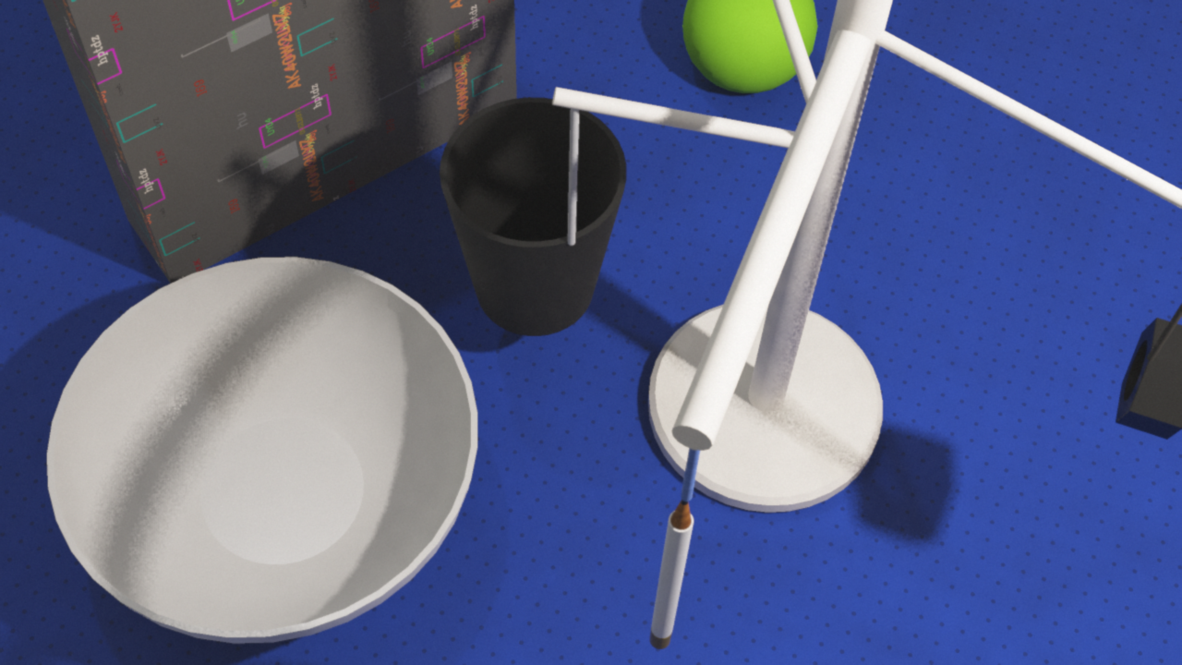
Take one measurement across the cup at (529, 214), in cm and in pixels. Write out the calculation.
True span ≈ 7.9 cm
Edge pixels: (442, 189), (609, 238)
Span in the image = sqrt((609 - 442)^2 + (238 - 189)^2) = 174 px
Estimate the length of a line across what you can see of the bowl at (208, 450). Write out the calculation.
True span ≈ 19.6 cm
Edge pixels: (47, 450), (476, 450)
Span in the image = 476 - 47 = 429 px
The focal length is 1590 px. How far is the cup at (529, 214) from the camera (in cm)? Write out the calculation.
Distance = focal length * true span / span in the image = 1590 * 7.9 / 174 = 72.2 cm
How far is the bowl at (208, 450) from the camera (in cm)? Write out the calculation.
Distance = focal length * true span / span in the image = 1590 * 19.6 / 429 = 72.6 cm
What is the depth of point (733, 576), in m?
0.770
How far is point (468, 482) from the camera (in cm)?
72.3
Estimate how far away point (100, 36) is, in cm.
68.5
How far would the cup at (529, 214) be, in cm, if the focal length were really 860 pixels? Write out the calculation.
Distance = focal length * true span / span in the image = 860 * 7.9 / 174 = 39.0 cm
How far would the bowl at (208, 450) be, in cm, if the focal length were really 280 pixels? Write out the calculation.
Distance = focal length * true span / span in the image = 280 * 19.6 / 429 = 12.8 cm
